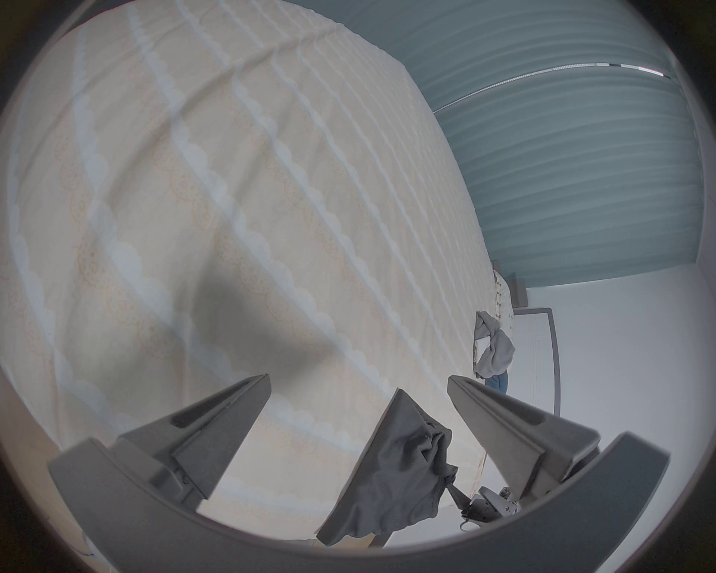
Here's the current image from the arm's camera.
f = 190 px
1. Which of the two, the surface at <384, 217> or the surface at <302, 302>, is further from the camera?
That would be the surface at <384, 217>.
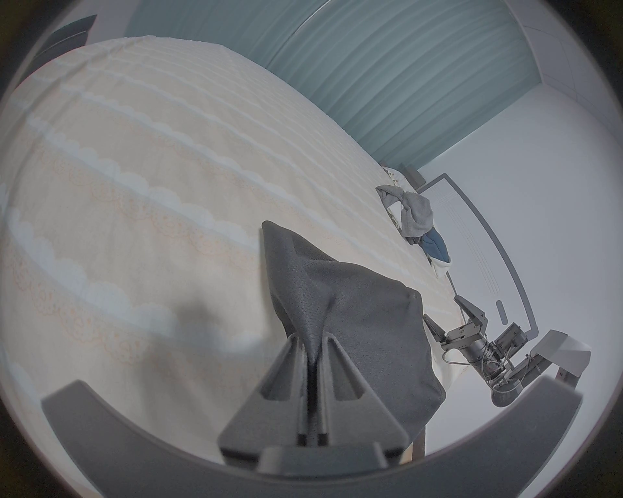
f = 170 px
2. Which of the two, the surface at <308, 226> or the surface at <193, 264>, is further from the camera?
That would be the surface at <308, 226>.
